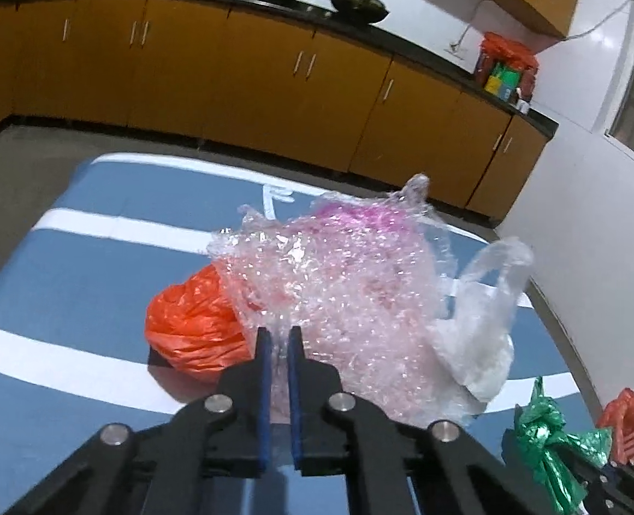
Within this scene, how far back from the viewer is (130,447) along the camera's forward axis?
0.06 meters

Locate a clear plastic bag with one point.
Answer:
[483,315]

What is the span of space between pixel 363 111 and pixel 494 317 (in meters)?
1.50

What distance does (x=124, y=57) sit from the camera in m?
1.12

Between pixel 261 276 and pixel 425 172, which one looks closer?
pixel 261 276

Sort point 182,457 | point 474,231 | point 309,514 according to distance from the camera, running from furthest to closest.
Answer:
point 474,231
point 309,514
point 182,457

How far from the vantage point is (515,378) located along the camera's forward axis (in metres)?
0.26

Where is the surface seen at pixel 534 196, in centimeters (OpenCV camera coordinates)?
(137.4, -37.3, 175.8)

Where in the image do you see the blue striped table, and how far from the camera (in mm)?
(73, 293), 172 mm

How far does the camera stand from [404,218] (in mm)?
178

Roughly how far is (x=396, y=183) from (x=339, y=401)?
178.2 centimetres

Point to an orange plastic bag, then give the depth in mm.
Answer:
[188,320], 146 mm

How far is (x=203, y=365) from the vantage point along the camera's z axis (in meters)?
0.14

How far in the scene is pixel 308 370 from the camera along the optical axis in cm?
9.8

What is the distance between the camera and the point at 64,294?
6.63 inches

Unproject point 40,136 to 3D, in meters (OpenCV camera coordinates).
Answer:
(-1.335, -0.604, 1.148)

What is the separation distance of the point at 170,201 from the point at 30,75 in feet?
5.53

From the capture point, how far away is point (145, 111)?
51.45 inches

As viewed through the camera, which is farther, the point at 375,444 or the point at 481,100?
the point at 481,100

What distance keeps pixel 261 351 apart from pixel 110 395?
0.10 m
